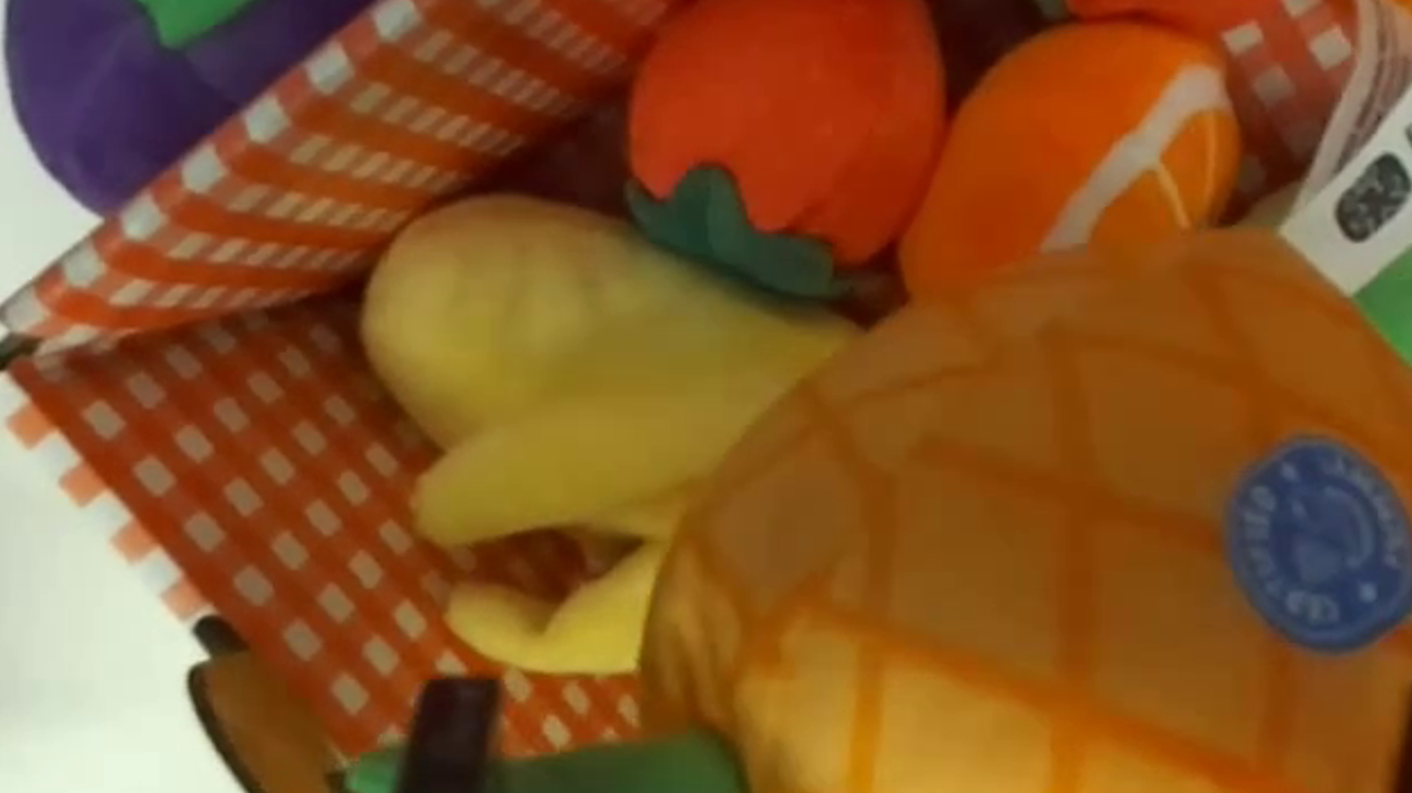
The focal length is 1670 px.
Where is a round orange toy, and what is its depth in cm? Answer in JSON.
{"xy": [1094, 137], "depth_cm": 24.2}
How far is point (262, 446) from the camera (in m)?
0.265
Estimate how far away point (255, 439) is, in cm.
26.4
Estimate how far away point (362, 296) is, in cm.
30.6
